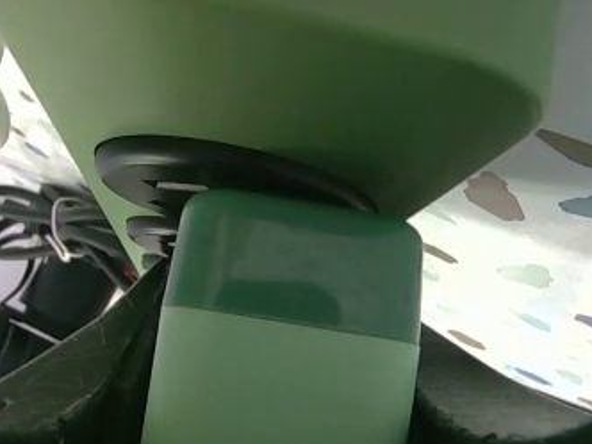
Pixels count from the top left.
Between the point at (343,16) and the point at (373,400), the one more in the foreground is the point at (343,16).
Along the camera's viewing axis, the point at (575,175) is 4.6 inches out.
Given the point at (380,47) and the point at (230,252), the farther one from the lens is the point at (230,252).
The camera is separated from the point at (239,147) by 3.1 inches.
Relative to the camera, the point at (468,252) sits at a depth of 7.0 inches.
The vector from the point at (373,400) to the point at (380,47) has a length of 1.7 inches.
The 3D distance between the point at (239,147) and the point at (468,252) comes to 4.4 inches.
